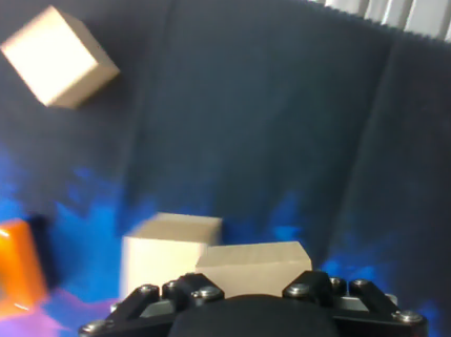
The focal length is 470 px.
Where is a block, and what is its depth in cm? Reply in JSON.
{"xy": [56, 56], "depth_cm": 41.7}
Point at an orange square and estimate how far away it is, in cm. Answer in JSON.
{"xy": [0, 244], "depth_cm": 42.4}
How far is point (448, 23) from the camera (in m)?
0.463
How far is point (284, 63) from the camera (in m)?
0.469
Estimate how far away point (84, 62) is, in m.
0.416
